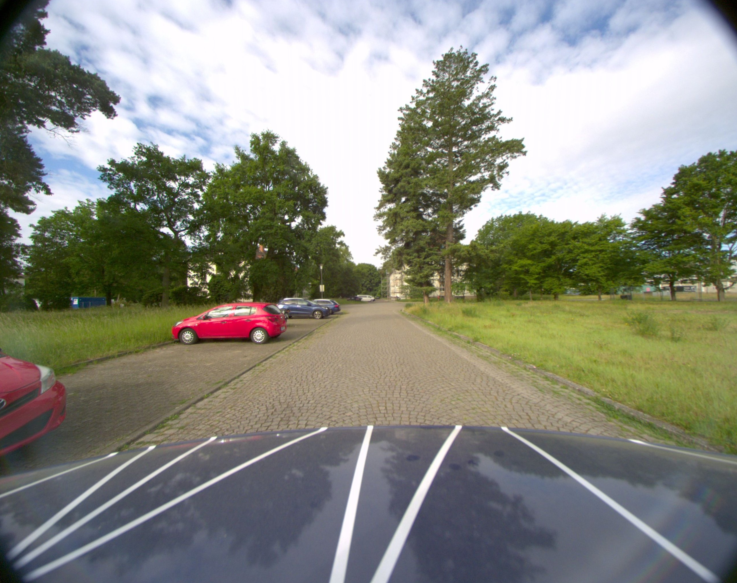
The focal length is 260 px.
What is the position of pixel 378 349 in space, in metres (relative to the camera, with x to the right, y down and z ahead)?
(0.32, 1.81, 8.17)

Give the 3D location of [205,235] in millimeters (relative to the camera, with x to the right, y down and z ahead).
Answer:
(-21183, -7283, 34309)

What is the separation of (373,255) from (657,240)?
92.9ft

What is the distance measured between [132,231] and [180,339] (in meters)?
21.8

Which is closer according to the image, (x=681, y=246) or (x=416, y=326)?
(x=416, y=326)

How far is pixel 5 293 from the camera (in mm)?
34179

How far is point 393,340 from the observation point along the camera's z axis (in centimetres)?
971

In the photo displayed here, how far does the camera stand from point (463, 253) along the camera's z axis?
26928 mm

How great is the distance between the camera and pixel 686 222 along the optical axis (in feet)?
60.5

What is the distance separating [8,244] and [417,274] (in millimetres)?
54110

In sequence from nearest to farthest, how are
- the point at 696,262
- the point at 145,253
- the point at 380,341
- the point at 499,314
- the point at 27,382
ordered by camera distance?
the point at 27,382, the point at 380,341, the point at 499,314, the point at 696,262, the point at 145,253

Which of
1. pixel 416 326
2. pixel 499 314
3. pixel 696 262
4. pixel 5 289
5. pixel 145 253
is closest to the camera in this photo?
pixel 416 326

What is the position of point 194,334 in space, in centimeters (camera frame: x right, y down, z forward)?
(-607, 150, 916)

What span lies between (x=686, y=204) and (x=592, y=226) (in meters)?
11.0

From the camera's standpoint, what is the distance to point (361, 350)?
8.00 metres

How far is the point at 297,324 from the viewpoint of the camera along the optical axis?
16.9m

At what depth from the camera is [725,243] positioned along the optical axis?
20490 millimetres

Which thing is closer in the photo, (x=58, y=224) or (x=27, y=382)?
(x=27, y=382)

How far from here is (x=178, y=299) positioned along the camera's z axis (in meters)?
35.3

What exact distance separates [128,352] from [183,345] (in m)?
1.44

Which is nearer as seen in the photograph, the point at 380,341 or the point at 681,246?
the point at 380,341

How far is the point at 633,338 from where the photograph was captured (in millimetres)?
8466

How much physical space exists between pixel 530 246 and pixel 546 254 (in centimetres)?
219
